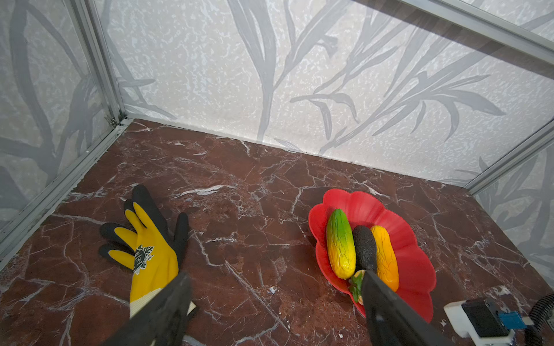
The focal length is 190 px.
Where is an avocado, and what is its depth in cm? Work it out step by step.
Location: (364, 240)
Opposite edges: (355, 250), (376, 248)
Apparent size = sqrt((376 - 355)^2 + (250 - 248)^2) = 21 px
Physical size ≈ 4.2 cm
Distance from the camera = focal length * physical size / apparent size = 190 * 4.2 / 21 = 38.0 cm
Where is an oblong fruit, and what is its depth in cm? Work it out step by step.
Location: (341, 250)
Opposite edges: (327, 246), (353, 242)
Apparent size = sqrt((353 - 327)^2 + (246 - 242)^2) = 26 px
Physical size ≈ 4.9 cm
Distance from the camera = focal length * physical size / apparent size = 190 * 4.9 / 26 = 35.8 cm
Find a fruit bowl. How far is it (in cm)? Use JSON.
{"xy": [366, 212], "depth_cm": 46.5}
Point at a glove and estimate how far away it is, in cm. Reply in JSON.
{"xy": [145, 250], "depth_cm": 27.8}
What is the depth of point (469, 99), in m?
0.529
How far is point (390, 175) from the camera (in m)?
0.641
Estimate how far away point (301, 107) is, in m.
0.542
